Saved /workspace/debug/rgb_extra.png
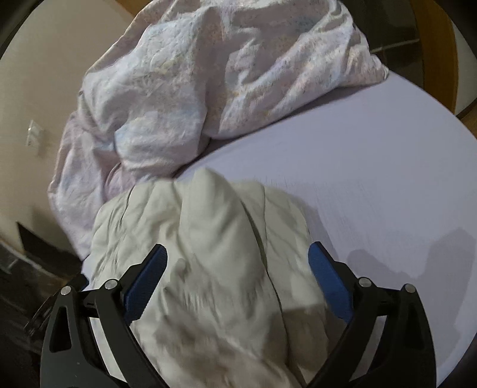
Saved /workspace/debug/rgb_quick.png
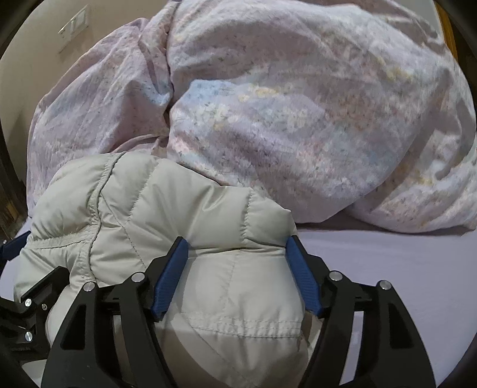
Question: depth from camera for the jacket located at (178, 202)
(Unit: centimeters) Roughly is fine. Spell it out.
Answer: Twelve centimetres.

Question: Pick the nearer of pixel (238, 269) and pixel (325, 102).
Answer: Pixel (238, 269).

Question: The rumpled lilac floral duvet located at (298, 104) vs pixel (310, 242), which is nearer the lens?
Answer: The rumpled lilac floral duvet located at (298, 104).

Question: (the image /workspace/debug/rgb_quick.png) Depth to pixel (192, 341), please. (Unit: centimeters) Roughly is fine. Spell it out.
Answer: Seven centimetres.

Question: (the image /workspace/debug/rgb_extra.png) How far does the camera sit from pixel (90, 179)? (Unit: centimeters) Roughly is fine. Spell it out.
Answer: Forty centimetres.

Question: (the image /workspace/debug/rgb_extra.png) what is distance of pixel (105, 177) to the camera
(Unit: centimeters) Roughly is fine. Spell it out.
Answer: Forty centimetres.

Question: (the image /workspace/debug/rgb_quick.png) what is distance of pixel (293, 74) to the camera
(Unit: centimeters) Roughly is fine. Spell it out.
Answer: Fourteen centimetres.

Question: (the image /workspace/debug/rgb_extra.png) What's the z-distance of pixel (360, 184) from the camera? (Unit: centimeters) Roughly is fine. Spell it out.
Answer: Seventeen centimetres.

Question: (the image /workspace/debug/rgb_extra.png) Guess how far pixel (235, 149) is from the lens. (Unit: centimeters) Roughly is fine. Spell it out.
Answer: Thirty-two centimetres.

